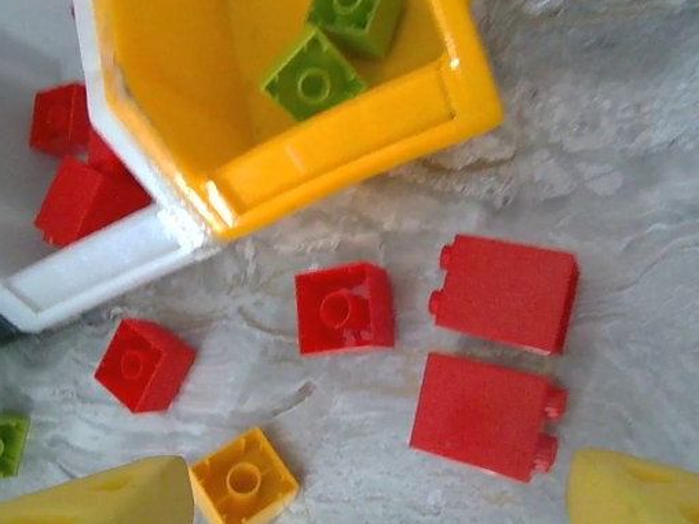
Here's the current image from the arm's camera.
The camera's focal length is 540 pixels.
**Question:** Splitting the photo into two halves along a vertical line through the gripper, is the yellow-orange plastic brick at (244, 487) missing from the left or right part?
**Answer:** right

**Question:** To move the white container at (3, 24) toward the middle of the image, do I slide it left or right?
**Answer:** right

